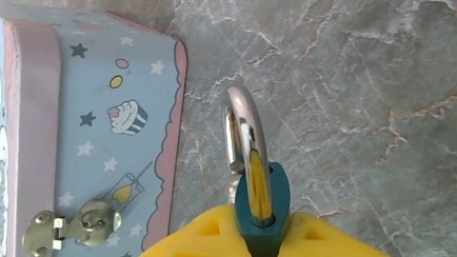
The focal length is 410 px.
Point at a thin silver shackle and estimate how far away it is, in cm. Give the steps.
Position in the image: (245, 144)
Endpoints: (235, 86), (258, 224)
Apparent size = √((258 − 235)² + (224 − 86)²) = 140 px
Physical size ≈ 2.8 cm
Depth = focal length × physical size ÷ apparent size = 410 × 2.8 ÷ 140 = 8.2 cm
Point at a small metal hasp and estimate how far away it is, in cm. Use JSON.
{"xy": [96, 220], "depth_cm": 18.6}
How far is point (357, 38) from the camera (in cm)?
12.9
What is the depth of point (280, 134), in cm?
15.6
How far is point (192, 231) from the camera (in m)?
0.08
